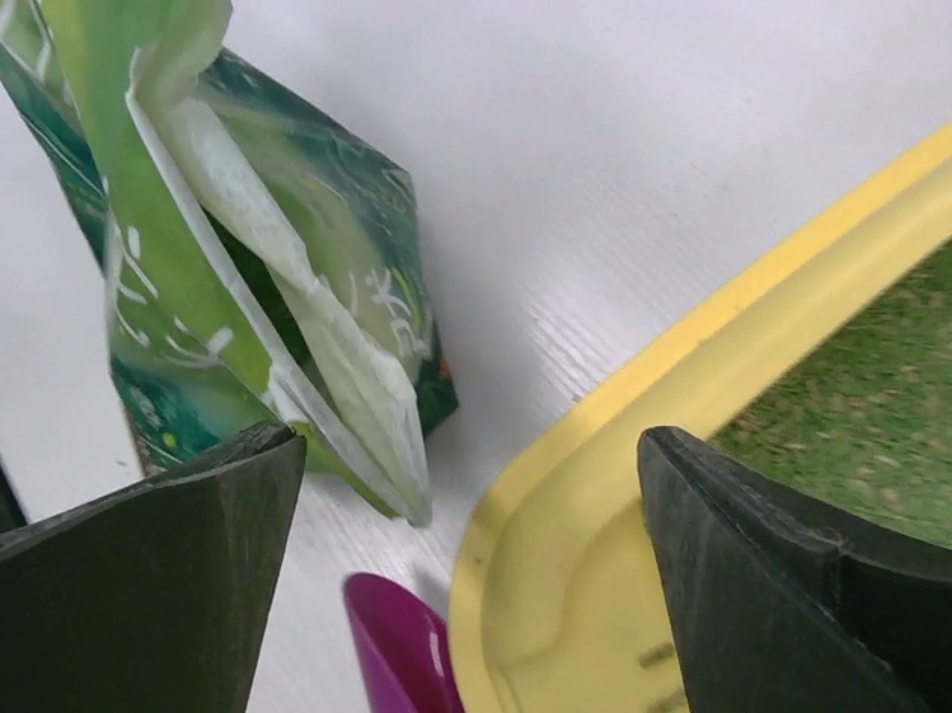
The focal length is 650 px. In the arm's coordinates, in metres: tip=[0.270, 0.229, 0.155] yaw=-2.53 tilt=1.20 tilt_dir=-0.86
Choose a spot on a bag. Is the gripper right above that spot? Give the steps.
Bag: at (245, 212)
Spot straight below the gripper: (523, 478)
Gap right in the picture ≈ -0.046 m
Gap up in the picture ≈ 0.049 m
Picture right, in the arm's axes = (cos(yaw), sin(yaw)) = (cos(-2.53), sin(-2.53)) = (-0.819, -0.574)
Picture up, in the arm's axes = (-sin(yaw), cos(yaw)) = (0.574, -0.819)
Move = gap right × picture right + gap up × picture up = -0.046 × (-0.819, -0.574) + 0.049 × (0.574, -0.819) = (0.066, -0.014) m
New position = tip + move = (0.270, 0.229) + (0.066, -0.014) = (0.336, 0.215) m
Length of the move = √(0.066² + (-0.014)²) = 0.067 m
Lined up (within 0.02 m)? 0.067 ≥ 0.02, so no
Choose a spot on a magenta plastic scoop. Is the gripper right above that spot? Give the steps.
Magenta plastic scoop: at (396, 626)
Spot straight below the gripper: (523, 478)
Gap right in the picture ≈ -0.060 m
Gap up in the picture ≈ -0.049 m
Picture right, in the arm's axes = (cos(yaw), sin(yaw)) = (cos(-2.53), sin(-2.53)) = (-0.819, -0.574)
Picture up, in the arm's axes = (-sin(yaw), cos(yaw)) = (0.574, -0.819)
Move = gap right × picture right + gap up × picture up = -0.060 × (-0.819, -0.574) + (-0.049) × (0.574, -0.819) = (0.021, 0.075) m
New position = tip + move = (0.270, 0.229) + (0.021, 0.075) = (0.291, 0.304) m
Length of the move = √(0.021² + 0.075²) = 0.078 m
Lined up (within 0.02 m)? 0.078 ≥ 0.02, so no
